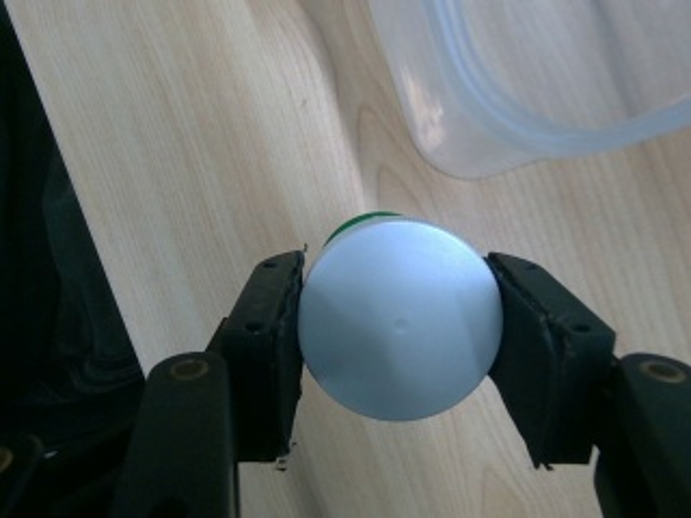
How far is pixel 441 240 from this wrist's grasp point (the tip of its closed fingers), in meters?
0.027

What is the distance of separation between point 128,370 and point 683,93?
0.356 metres

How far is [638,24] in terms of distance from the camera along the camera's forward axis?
0.206m

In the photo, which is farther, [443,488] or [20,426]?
[20,426]

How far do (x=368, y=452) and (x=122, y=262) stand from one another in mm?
141

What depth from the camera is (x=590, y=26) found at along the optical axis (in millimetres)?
206

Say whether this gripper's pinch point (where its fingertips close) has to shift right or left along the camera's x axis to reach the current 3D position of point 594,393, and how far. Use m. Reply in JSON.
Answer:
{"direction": "right", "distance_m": 0.028}

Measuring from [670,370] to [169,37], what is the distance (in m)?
0.218

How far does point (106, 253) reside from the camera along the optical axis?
21.0cm

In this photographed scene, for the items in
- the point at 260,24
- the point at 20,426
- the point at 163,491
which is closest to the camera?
the point at 163,491

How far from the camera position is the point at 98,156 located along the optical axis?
0.208 meters

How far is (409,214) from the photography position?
21.0 centimetres

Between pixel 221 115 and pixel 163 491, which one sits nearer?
pixel 163 491

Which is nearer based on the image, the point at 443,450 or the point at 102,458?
the point at 102,458

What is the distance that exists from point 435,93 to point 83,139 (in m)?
0.157

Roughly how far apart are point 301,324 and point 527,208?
0.155m

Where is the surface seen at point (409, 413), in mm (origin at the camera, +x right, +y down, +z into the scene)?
(12, 30, 91)

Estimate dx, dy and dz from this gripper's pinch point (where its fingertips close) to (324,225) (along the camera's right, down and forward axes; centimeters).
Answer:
(-2.0, -2.3, 9.8)

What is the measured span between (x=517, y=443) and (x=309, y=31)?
209 millimetres

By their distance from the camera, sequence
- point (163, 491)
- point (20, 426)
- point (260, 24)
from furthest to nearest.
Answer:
point (20, 426)
point (260, 24)
point (163, 491)

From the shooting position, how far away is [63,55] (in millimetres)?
206

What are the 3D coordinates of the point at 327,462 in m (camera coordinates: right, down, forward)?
(-0.008, 0.094, 0.215)

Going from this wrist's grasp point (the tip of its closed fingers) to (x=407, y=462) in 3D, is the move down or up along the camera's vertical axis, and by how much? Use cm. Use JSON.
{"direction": "down", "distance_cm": 8.6}

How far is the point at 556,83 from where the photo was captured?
0.207 meters

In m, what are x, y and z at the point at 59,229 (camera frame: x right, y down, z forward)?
(-0.173, -0.018, 0.284)

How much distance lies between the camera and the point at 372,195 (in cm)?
20.9

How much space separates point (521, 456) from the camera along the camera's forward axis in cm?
21.5
